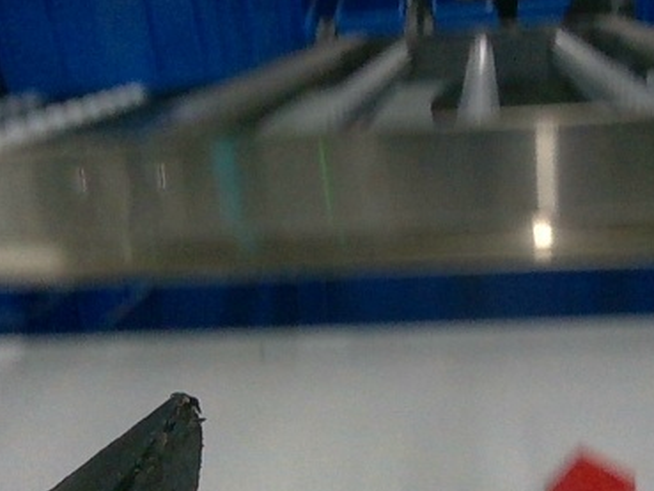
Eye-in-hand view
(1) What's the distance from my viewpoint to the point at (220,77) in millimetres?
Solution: Approx. 983 millimetres.
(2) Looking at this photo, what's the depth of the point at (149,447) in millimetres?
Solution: Approx. 90 millimetres.
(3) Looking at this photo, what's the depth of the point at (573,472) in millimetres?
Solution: Approx. 348 millimetres.
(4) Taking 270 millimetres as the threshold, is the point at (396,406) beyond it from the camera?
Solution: Yes.
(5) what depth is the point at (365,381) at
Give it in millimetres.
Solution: Approx. 491 millimetres.
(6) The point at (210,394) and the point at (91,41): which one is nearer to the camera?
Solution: The point at (210,394).
